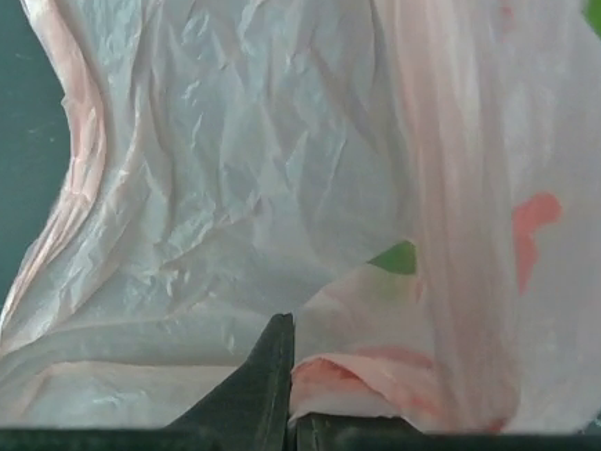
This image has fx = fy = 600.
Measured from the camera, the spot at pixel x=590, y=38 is 19.3 cm away.
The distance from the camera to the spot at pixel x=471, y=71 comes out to 15.7 cm.
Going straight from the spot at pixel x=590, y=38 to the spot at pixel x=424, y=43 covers 7.2 cm.
